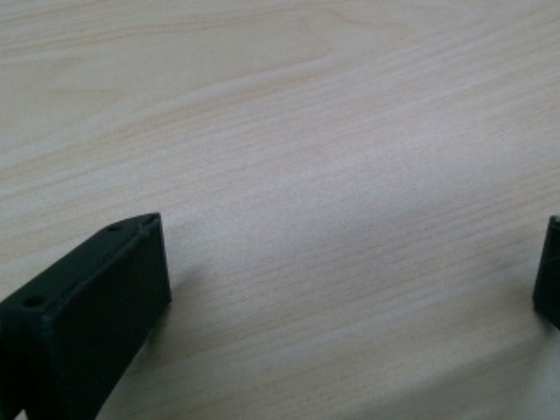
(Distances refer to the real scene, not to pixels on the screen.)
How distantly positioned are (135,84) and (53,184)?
0.145 feet

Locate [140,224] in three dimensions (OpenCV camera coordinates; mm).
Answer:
(-29, 3, 84)

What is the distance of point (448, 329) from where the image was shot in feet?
0.324

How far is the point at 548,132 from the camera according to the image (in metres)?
0.119

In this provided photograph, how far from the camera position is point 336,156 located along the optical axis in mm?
123

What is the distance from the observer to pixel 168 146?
130mm

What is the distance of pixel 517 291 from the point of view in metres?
0.101

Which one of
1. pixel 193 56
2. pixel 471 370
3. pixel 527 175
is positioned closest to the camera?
pixel 471 370

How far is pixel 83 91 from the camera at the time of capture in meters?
0.141

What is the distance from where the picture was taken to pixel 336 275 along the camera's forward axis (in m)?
0.107

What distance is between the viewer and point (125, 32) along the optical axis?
153 millimetres

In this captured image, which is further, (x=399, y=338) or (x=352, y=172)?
(x=352, y=172)

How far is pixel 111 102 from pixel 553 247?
14.2cm

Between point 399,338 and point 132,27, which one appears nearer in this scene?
point 399,338

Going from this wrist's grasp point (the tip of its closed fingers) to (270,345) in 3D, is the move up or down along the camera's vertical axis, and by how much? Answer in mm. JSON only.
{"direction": "down", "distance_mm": 30}

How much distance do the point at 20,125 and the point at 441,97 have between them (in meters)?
0.146

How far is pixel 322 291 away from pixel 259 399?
1.25 inches

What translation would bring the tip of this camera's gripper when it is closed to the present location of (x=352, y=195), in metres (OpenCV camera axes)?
(0.002, -0.011, 0.006)

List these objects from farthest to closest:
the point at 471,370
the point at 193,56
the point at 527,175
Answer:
1. the point at 193,56
2. the point at 527,175
3. the point at 471,370

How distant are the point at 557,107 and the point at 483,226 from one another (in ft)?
0.184

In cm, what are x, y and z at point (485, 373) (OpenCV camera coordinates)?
(5.4, 4.3, 9.4)

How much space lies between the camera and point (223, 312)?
106mm

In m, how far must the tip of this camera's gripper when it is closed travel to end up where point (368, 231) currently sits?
0.005

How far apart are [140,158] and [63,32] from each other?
0.070 m

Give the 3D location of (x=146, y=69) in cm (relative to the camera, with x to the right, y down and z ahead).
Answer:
(-4.9, -5.2, 14.3)

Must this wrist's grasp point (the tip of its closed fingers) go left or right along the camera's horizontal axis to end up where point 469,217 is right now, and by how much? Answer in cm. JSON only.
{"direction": "right", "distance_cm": 3.7}
